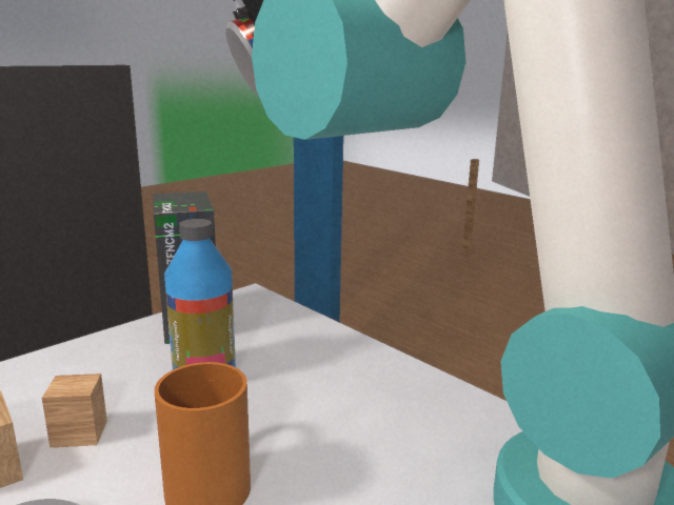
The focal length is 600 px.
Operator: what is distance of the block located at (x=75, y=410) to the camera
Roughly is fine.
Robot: about 0.50 m
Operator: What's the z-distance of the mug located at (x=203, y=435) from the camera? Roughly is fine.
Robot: about 0.41 m
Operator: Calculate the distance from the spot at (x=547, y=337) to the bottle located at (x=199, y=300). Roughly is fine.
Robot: about 0.32 m
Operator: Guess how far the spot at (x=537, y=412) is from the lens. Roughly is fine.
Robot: about 0.39 m
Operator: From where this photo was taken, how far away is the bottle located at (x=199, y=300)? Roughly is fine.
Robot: about 0.57 m
